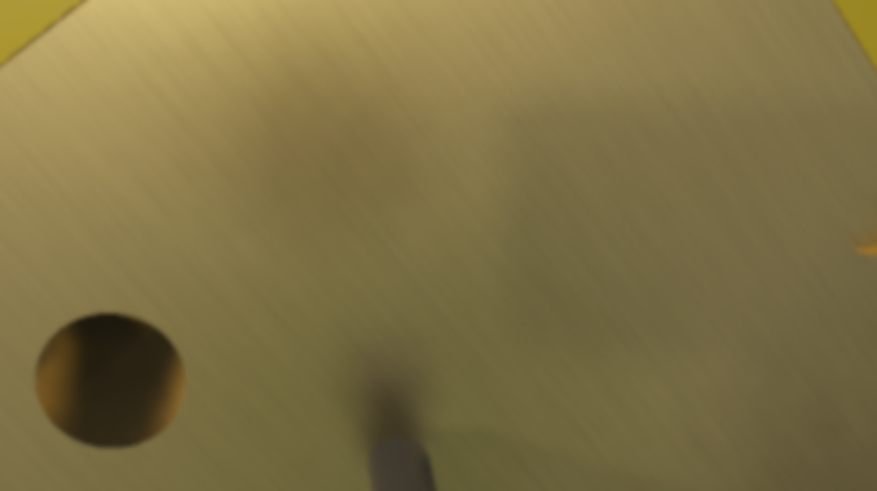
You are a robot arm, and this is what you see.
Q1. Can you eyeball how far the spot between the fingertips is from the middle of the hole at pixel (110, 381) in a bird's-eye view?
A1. 0.043 m

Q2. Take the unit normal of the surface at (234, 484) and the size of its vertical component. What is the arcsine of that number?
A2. 90 deg

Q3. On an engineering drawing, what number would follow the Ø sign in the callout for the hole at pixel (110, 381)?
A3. 0.026 m

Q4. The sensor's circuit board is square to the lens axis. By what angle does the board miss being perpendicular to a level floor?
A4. 69 deg

